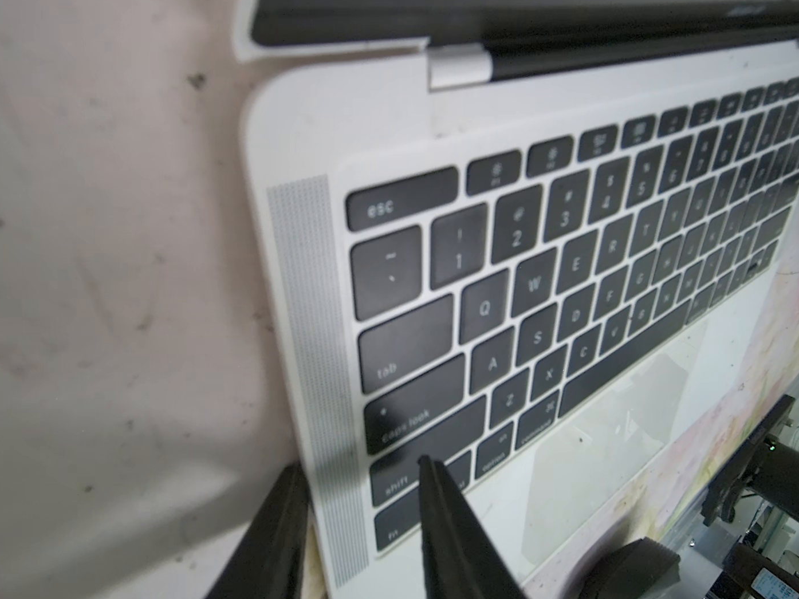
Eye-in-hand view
From the hand's current position, the laptop is to the right.
Counting only the direction the gripper points, the laptop is ahead of the jaw tips by 26 mm.
